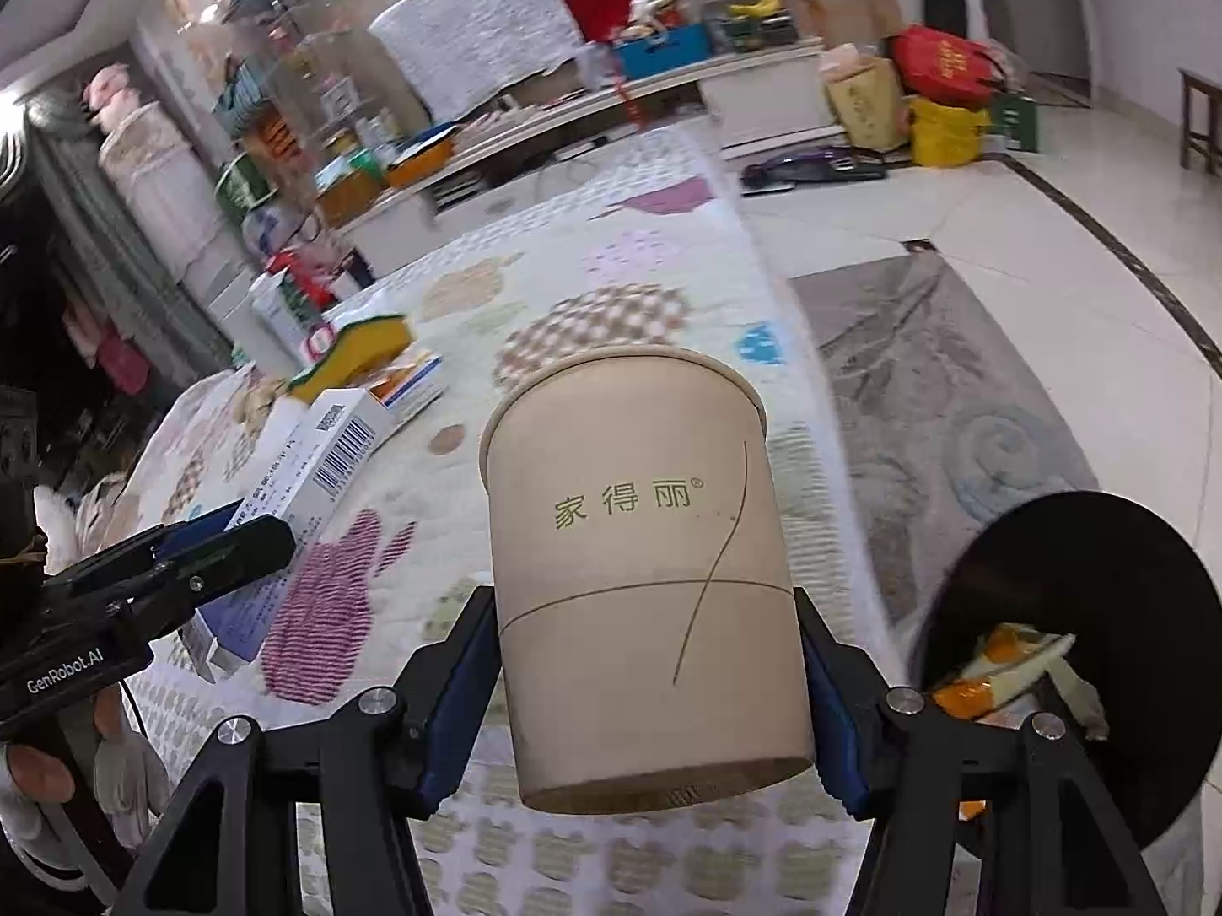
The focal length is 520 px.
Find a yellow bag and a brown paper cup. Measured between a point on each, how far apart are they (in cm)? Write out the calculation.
Yellow bag: pixel (946, 136), depth ~ 120.3 cm
Brown paper cup: pixel (637, 543), depth ~ 8.7 cm
Offset in the image plane ~ 150.0 cm
Depth offset = 120.3 - 8.7 = 111.6 cm
Straight-line distance = sqrt(offset in the image plane**2 + depth offset**2) = sqrt(150.0**2 + 111.6**2) = 187.0 cm
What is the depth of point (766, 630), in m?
0.085
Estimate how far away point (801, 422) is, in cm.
21.4
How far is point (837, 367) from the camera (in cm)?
90.7
